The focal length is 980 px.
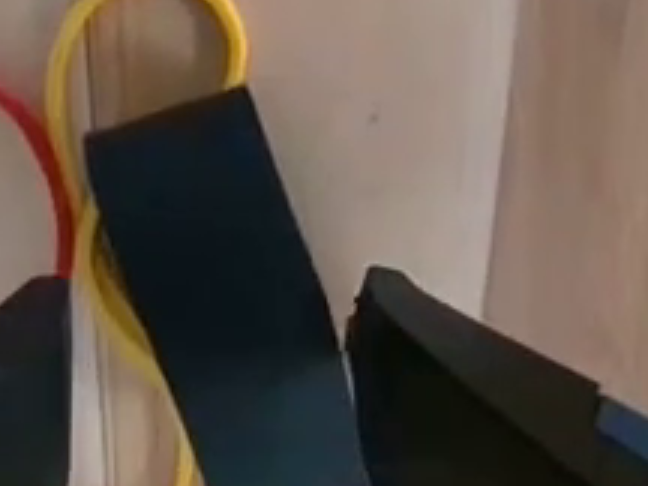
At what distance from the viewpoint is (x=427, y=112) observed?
12.2cm

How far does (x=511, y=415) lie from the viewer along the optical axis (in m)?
0.07

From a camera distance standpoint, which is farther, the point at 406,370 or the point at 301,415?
the point at 301,415

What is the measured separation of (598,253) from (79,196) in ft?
0.22

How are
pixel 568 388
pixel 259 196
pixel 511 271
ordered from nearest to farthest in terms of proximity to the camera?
pixel 568 388 < pixel 259 196 < pixel 511 271

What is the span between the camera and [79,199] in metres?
0.12

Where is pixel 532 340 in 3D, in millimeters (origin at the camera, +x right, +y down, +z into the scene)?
(26, 12, 138)

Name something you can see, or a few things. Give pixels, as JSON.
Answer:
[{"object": "black band", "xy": [202, 304]}]

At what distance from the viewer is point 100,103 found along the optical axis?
120mm

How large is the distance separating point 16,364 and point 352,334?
0.144ft

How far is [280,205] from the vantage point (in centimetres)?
11.0

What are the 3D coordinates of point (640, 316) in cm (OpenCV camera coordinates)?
(3.9, 0.9, 13.6)

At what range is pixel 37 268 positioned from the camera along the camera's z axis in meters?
0.13

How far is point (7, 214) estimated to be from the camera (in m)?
0.13

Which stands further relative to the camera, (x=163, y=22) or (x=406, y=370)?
(x=163, y=22)

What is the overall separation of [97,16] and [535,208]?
5.9cm

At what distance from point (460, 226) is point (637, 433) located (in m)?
0.06

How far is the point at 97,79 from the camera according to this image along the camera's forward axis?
0.12 metres
